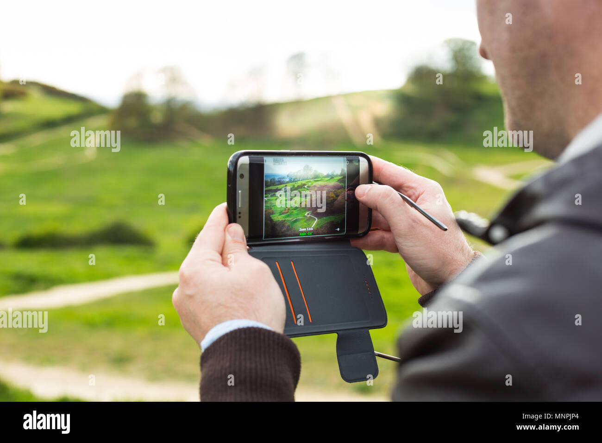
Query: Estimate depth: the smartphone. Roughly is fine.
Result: Around 68 cm.
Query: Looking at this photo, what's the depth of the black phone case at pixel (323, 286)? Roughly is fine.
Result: Around 66 cm.
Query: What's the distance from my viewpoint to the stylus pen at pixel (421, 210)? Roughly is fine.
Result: Around 67 cm.
